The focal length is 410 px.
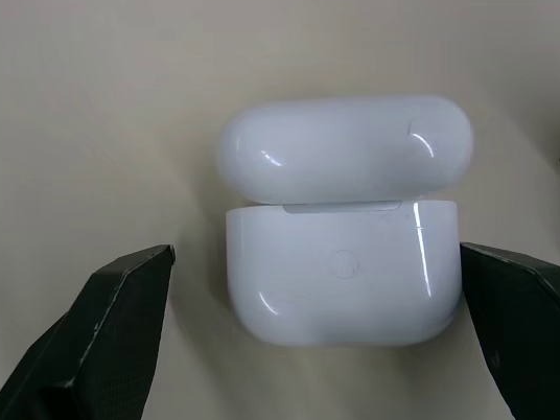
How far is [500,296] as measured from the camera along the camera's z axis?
0.259ft

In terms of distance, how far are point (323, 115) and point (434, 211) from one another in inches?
1.23

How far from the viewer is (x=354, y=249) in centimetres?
8.8

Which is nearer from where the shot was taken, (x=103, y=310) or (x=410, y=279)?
(x=103, y=310)

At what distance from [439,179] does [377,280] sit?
0.024 metres

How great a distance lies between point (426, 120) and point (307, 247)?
35mm

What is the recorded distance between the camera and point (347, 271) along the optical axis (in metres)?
0.087

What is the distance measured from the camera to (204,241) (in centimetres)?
11.4

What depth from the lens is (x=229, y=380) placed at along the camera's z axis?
4.23 inches

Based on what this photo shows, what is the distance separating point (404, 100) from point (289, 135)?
2.4cm

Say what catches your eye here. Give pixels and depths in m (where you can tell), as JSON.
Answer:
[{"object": "matt beige table", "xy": [62, 111]}, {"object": "white case", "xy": [343, 261], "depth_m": 0.087}]

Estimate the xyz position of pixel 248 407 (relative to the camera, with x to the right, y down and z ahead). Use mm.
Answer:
(-9, 52, 106)

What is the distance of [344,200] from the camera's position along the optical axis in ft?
0.288

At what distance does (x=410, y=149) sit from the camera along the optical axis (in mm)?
81

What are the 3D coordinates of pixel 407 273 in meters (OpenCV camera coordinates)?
(0.027, 0.013, 0.086)

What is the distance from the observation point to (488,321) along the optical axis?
83 mm

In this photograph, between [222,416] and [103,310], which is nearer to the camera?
[103,310]

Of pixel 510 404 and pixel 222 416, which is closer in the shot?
pixel 510 404
